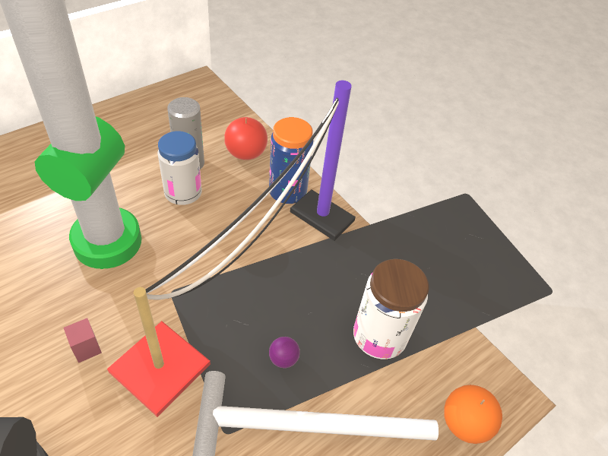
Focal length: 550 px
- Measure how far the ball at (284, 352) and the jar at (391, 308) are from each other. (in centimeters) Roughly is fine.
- Roughly 16 centimetres.
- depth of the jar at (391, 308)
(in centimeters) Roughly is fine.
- Roughly 69 centimetres.
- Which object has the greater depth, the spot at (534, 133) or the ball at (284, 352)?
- The spot at (534, 133).
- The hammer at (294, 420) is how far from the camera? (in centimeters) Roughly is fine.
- Roughly 70 centimetres.
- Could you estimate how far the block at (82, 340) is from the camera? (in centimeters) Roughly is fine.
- Roughly 72 centimetres.
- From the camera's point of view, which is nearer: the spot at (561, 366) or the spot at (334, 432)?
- The spot at (334, 432).
